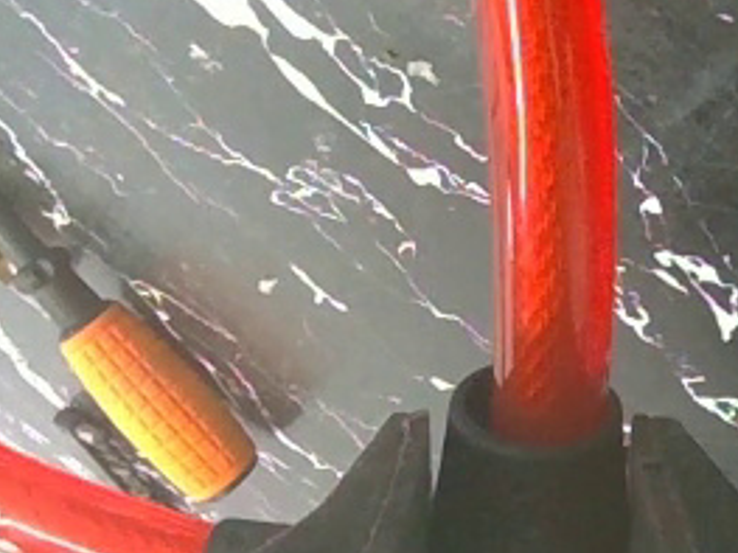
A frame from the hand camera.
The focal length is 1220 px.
Q: How far is pixel <74, 37> from where the picture was taken in mm?
A: Pixel <74, 37> sits about 265 mm away.
Q: How far is pixel <562, 439> from pixel <658, 349> in mm?
A: I'd say 81 mm.
Q: Which is nearer in depth, pixel <472, 526> or pixel <282, 144>?
A: Pixel <472, 526> is closer to the camera.
Q: how far is it pixel <472, 526> to pixel <318, 467>
Measure in mm.
A: The distance is about 238 mm.
